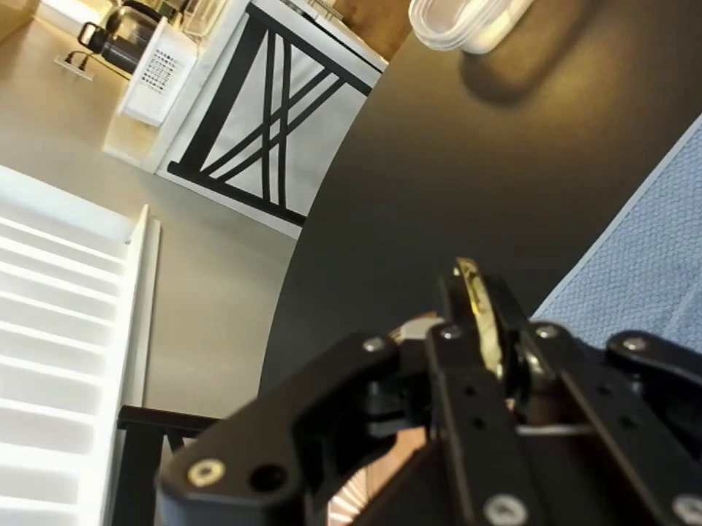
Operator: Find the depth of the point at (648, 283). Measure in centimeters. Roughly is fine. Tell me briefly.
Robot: Roughly 36cm.
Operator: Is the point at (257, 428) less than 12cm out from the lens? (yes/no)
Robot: yes
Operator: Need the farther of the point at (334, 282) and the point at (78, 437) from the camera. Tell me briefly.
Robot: That would be the point at (78, 437).
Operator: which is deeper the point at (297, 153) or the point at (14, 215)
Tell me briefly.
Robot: I think the point at (297, 153).
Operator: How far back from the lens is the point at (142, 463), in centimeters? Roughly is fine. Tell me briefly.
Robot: I'd estimate 83cm.
